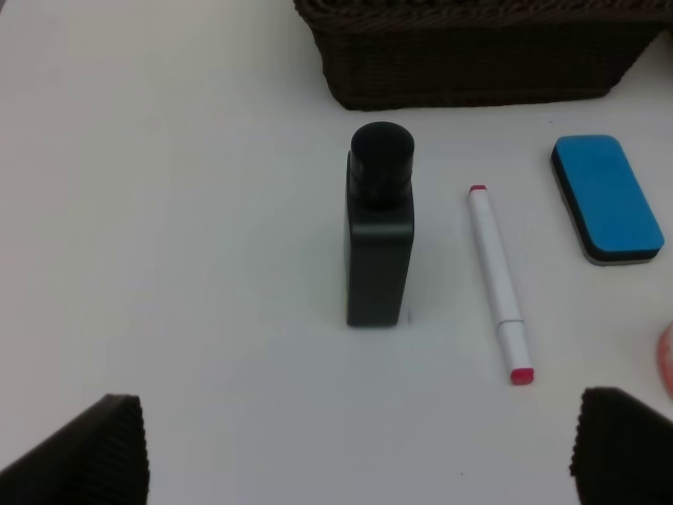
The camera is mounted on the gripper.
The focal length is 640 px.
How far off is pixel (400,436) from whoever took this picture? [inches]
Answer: 14.7 in
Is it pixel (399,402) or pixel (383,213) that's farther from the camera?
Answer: Pixel (399,402)
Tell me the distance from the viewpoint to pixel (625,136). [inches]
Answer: 20.5 in
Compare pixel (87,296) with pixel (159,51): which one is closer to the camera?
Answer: Pixel (87,296)
